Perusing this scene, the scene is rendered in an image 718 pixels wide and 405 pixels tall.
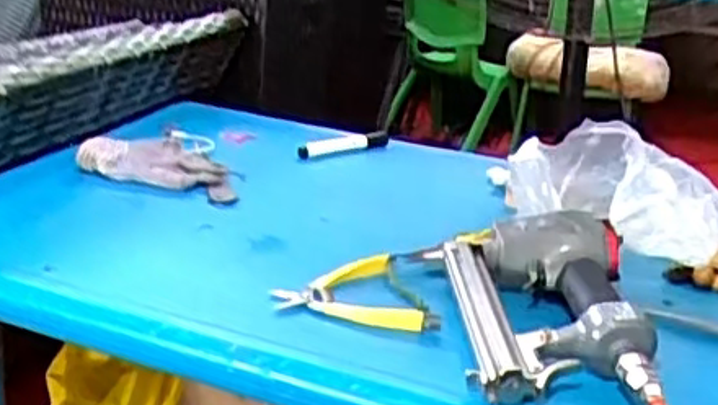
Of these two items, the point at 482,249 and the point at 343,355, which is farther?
the point at 482,249

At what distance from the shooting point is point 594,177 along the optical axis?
37.61 inches

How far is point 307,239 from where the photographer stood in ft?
3.116

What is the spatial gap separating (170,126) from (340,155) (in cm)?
23.6

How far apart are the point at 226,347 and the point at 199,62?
2.572ft

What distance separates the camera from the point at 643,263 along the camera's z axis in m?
0.873

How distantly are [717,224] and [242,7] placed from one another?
0.882 metres

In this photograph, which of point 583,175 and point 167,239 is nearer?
point 167,239

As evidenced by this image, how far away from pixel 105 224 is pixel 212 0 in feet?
2.339

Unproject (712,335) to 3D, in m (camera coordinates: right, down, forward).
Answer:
(0.302, 0.114, 0.785)

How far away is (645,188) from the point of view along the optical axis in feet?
2.860

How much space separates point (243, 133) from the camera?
1.256 meters

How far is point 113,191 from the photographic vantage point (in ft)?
3.335

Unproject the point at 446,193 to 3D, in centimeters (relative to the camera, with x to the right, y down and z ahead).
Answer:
(10.9, -1.1, 113.8)

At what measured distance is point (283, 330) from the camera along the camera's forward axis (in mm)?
736

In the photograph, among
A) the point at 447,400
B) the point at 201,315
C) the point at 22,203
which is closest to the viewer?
the point at 447,400

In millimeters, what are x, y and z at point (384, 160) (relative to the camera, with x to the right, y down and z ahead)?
(32, -54, 1177)

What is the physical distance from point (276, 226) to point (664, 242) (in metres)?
0.380

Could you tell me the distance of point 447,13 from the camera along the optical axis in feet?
9.346

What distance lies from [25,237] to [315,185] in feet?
1.139

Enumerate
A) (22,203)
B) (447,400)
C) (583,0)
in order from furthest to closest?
(583,0) → (22,203) → (447,400)

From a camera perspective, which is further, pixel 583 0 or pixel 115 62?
pixel 583 0

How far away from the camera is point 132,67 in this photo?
1205 mm
